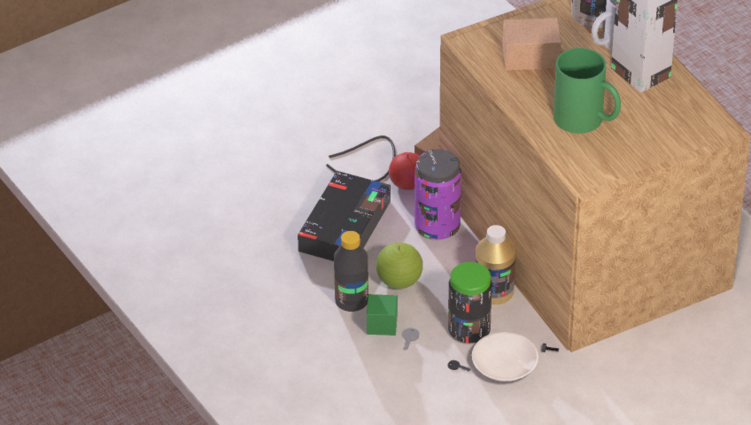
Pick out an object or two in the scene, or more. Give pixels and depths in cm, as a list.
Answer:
- bowl (505, 356): 424.1 cm
- bottle (351, 274): 426.3 cm

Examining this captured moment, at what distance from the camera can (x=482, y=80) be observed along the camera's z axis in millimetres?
4226

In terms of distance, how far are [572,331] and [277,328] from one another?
0.480 m

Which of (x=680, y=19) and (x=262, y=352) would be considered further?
(x=680, y=19)

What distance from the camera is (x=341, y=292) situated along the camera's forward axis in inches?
169.27

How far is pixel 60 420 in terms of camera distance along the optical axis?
517.9 centimetres

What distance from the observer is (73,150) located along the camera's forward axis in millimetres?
4615

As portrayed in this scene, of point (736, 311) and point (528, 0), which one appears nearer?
point (736, 311)

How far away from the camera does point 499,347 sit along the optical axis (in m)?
4.251

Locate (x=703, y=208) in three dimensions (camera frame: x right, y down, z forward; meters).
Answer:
(0.520, -0.006, 4.181)

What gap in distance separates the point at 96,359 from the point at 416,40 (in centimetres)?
99.8

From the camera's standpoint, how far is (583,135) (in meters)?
4.127

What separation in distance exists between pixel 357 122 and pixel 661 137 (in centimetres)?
72.4

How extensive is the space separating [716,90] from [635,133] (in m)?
1.793

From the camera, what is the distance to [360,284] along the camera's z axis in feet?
14.063

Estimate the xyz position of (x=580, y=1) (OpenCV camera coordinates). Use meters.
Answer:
(0.333, -0.343, 4.287)

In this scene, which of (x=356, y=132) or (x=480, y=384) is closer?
(x=480, y=384)

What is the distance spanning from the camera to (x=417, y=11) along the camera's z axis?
488.7 cm
